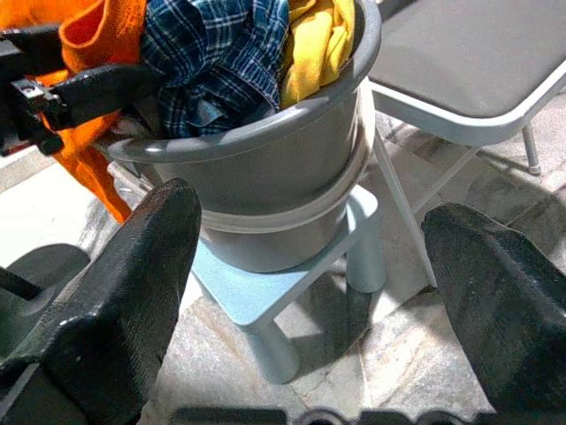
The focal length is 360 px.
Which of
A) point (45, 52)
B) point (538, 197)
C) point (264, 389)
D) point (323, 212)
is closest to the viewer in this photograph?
point (45, 52)

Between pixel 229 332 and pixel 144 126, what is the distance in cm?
64.3

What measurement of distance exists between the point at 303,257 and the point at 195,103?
302 millimetres

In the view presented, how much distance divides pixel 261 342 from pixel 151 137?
1.321ft

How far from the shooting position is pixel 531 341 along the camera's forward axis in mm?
61

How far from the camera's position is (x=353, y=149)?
40.5cm

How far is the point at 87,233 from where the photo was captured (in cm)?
109.9

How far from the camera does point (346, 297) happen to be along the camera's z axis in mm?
821

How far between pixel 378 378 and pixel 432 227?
2.330 feet

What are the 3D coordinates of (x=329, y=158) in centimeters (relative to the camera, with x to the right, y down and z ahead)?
(4.5, -4.9, 34.7)

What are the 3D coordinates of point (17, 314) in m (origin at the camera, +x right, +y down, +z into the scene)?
(-0.679, 0.269, 0.913)

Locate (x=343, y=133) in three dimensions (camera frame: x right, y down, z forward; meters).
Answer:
(0.057, -0.072, 0.341)

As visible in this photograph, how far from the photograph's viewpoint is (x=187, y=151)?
0.866ft

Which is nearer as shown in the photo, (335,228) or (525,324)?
(525,324)

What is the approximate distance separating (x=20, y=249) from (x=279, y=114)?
47.12 inches

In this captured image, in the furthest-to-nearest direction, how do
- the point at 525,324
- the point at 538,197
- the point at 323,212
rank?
the point at 538,197 > the point at 323,212 > the point at 525,324

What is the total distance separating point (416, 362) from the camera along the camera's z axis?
2.336ft

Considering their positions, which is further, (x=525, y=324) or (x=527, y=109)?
(x=527, y=109)

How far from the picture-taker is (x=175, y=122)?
0.28 m

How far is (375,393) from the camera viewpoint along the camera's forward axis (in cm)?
69.5

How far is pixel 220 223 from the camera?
1.099ft

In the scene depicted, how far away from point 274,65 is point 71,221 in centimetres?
111.1

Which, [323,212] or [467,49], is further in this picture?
[467,49]
